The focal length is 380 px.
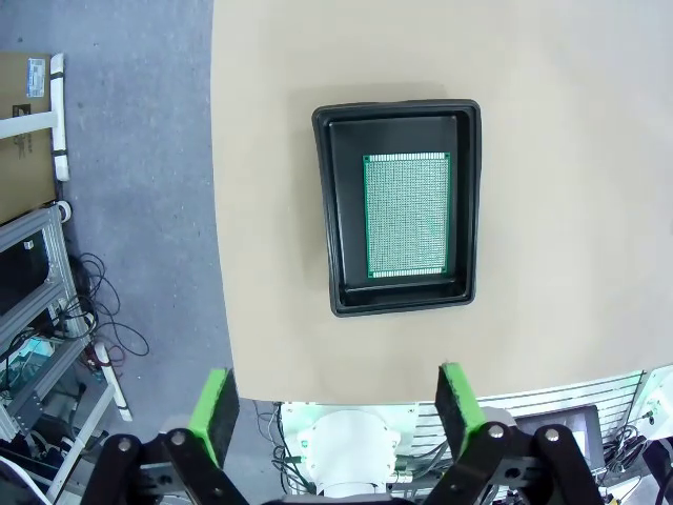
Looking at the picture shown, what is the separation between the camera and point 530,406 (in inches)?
25.16

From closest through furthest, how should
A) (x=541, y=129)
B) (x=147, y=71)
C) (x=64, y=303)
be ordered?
(x=541, y=129) < (x=147, y=71) < (x=64, y=303)

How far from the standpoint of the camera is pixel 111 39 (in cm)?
100.0

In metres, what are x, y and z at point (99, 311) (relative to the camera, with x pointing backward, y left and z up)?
(-1.440, 1.055, -0.244)

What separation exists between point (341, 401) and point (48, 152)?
56.22 inches

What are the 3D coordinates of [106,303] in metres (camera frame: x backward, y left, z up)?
(-1.425, 0.998, -0.202)

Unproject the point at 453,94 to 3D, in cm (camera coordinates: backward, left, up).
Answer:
(-30.7, -10.5, 14.6)

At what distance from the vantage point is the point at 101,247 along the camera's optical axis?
4.338 feet

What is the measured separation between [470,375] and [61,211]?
149.8 cm

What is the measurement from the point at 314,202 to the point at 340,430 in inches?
16.55

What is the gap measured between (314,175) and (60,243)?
1.300m

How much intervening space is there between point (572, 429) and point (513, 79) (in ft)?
2.314

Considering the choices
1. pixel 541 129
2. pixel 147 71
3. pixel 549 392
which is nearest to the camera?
pixel 541 129

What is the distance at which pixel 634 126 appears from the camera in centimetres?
30.9

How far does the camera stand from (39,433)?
1.395 m

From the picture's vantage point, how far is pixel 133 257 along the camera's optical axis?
4.398ft

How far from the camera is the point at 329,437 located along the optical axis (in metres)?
0.583

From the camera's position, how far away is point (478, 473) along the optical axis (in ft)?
0.259

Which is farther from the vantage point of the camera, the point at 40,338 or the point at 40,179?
the point at 40,338

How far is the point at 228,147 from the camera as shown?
326 millimetres

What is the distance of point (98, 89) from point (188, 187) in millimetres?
520

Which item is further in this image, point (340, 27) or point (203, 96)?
point (203, 96)

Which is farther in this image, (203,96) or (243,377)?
(203,96)
